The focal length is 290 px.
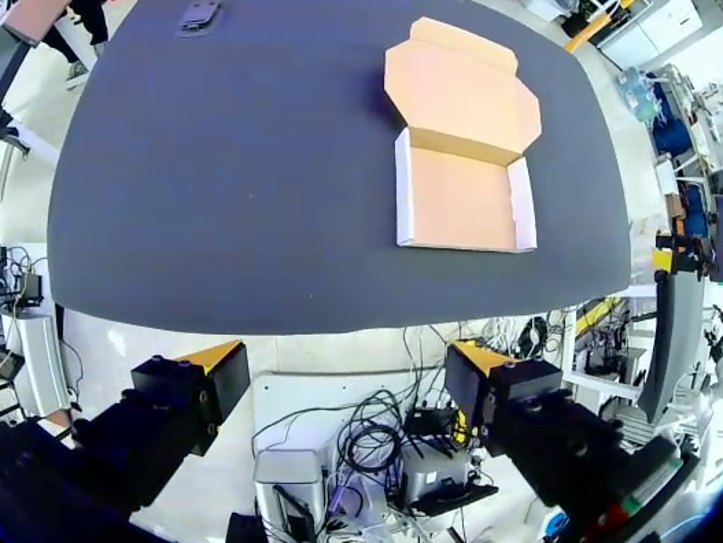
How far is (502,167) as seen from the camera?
0.389m

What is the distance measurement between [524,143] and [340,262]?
0.320m

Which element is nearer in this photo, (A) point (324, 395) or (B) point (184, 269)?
(B) point (184, 269)

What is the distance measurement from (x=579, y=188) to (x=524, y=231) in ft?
0.785

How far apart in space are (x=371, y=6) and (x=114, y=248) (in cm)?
57.2

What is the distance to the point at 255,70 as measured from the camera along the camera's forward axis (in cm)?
31.3

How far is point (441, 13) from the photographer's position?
39.0 centimetres

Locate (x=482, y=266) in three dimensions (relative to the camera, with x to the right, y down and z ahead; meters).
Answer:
(0.166, -0.004, 0.376)

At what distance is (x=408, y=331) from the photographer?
1106mm

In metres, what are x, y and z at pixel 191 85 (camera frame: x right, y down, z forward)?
(-0.238, -0.255, 0.291)

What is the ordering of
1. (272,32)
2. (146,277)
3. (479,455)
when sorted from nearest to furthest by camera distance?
(146,277)
(272,32)
(479,455)

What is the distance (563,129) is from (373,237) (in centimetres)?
48.6

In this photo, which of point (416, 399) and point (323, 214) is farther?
point (416, 399)

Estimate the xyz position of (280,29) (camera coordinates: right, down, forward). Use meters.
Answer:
(-0.123, -0.374, 0.321)

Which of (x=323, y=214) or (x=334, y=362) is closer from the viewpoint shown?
(x=323, y=214)

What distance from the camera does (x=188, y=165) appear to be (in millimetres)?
294

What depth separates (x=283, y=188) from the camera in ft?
1.050

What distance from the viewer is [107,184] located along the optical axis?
0.866ft

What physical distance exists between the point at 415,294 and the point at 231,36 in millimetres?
473

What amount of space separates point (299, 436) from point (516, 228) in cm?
99.9

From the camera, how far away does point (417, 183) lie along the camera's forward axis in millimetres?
354

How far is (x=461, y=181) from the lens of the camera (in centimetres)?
37.0

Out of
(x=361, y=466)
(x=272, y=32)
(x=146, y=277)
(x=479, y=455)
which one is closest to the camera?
(x=146, y=277)
